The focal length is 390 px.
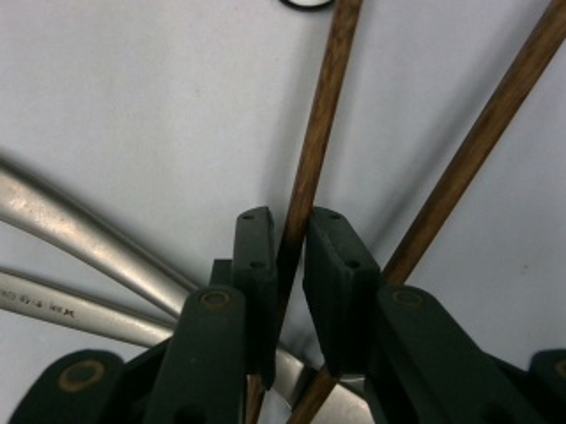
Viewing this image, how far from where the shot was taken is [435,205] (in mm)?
97

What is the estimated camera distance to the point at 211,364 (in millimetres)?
52

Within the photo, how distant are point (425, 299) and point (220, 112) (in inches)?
2.97

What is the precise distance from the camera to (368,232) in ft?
0.39

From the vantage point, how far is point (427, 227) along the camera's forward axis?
0.10 m

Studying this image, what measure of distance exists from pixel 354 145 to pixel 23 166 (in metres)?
0.10

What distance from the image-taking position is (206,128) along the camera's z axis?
112 mm

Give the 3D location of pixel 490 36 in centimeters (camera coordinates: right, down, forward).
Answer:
(5.6, -4.8, 10.8)

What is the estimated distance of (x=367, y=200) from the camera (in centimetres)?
11.6

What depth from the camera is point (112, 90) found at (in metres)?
0.11

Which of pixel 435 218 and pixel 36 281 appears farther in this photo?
pixel 36 281

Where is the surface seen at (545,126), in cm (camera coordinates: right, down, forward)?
(7.3, -2.4, 11.2)

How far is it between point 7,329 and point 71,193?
0.178 feet

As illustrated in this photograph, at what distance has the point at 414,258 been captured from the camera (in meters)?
0.10

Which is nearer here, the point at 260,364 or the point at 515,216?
the point at 260,364

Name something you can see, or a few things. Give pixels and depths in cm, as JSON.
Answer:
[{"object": "thin brown wooden chopstick", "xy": [315, 149], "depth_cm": 10.5}]

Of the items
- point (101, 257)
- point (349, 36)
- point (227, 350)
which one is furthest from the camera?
point (101, 257)

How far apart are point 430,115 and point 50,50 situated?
113 millimetres
